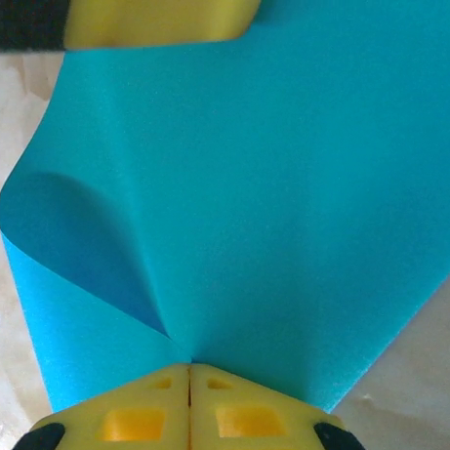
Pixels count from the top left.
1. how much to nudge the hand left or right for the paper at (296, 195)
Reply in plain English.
The side offset from the fingertips to the paper at (296, 195) works out to 2.0 cm right.
